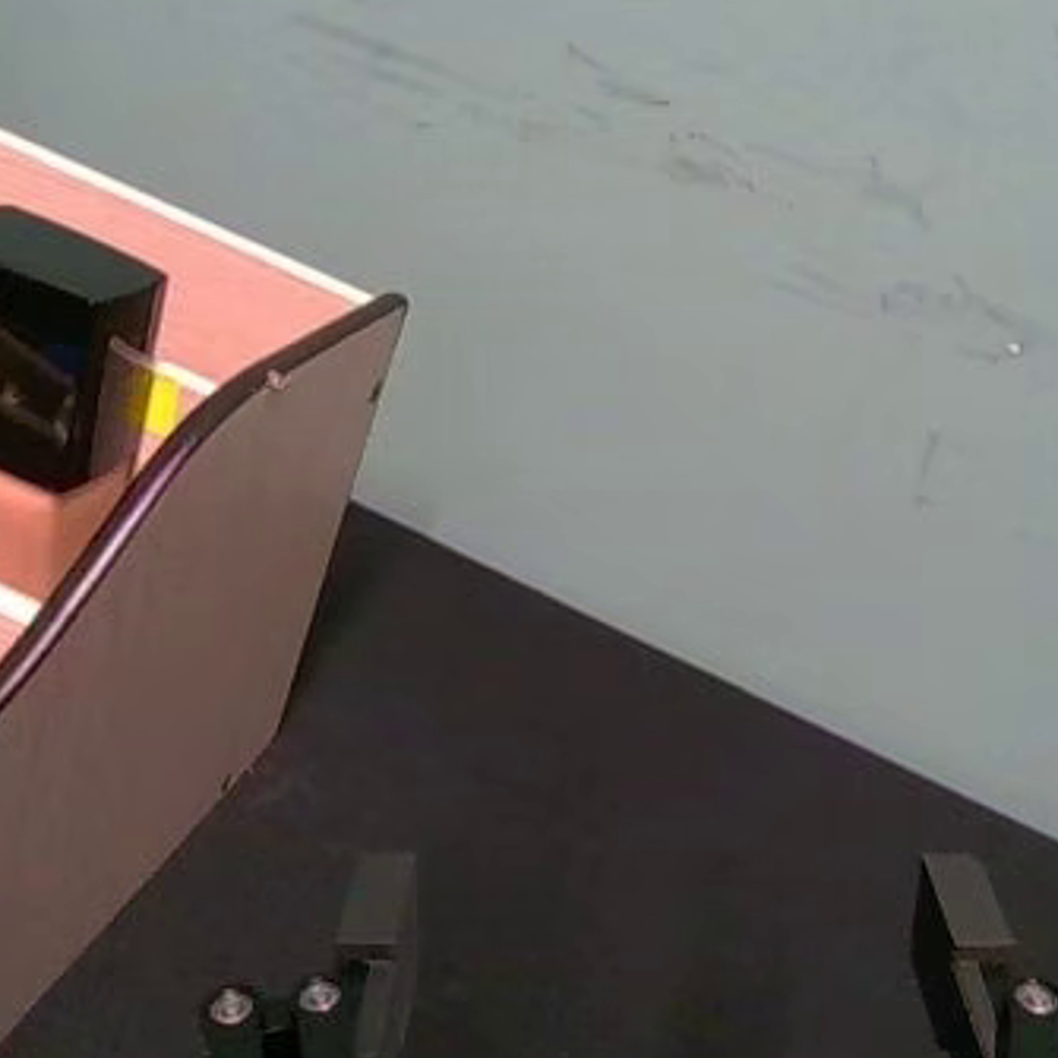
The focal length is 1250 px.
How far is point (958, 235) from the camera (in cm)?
40.4
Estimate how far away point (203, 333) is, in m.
0.30
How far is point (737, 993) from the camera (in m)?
0.33
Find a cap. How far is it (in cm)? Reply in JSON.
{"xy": [33, 320], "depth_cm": 21.9}
